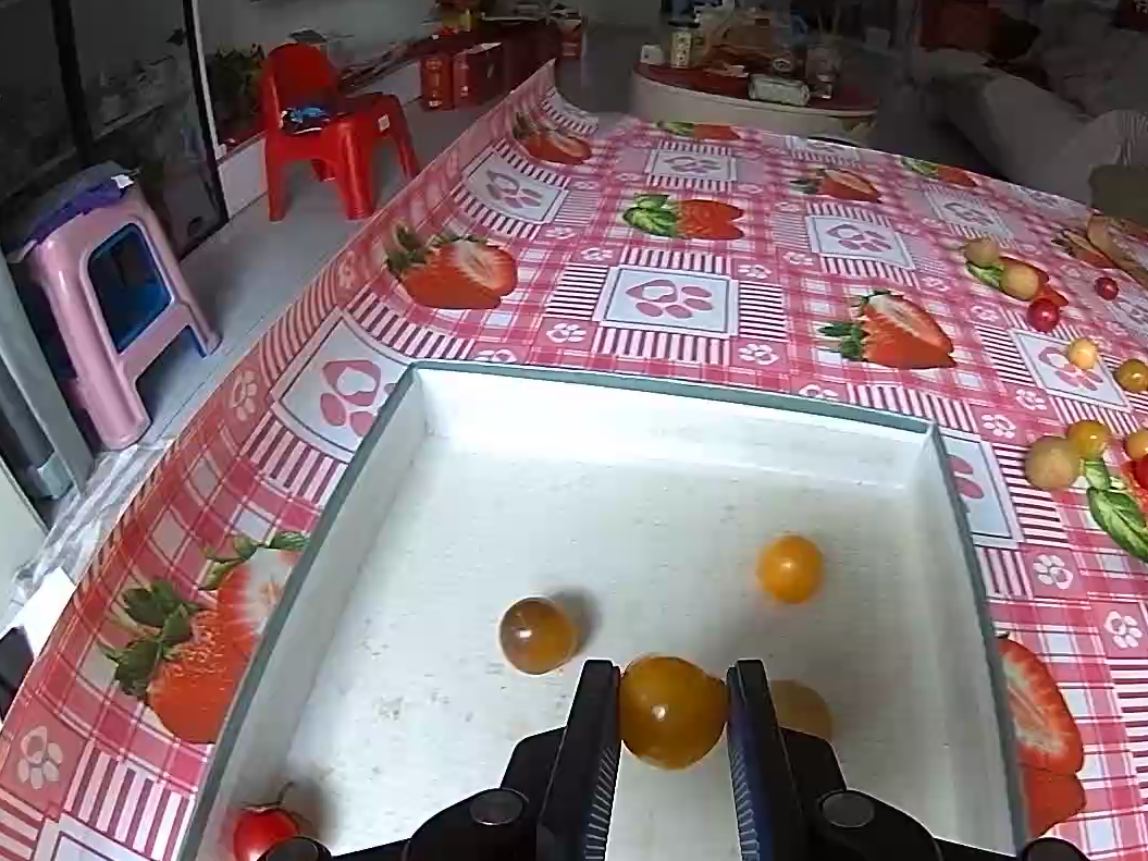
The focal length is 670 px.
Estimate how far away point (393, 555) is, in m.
0.223
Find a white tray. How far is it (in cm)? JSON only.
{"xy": [490, 488], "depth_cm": 24.9}
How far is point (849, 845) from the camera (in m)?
0.072
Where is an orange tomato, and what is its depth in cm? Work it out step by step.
Pixel: (791, 567)
Opposite edges: (755, 568), (823, 568)
Size in the image = 823 - 755 = 68 px
Physical size: about 2.2 cm
Distance = focal length * physical size / size in the image = 670 * 2.2 / 68 = 21.7 cm
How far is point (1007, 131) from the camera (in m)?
1.835
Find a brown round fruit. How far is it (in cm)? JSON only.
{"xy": [670, 704], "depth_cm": 11.2}
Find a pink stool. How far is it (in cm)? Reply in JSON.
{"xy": [109, 360], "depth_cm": 89.8}
